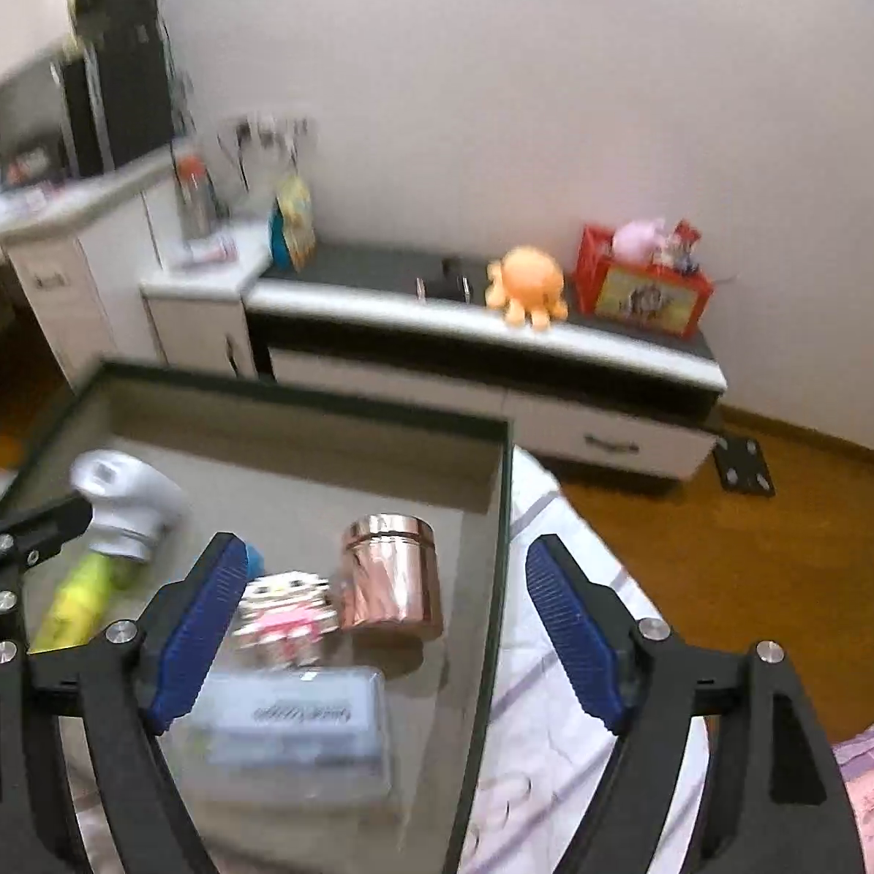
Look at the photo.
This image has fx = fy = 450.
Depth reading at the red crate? ~36.2 inches
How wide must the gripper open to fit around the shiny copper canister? ~1.7 inches
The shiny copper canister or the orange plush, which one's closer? the shiny copper canister
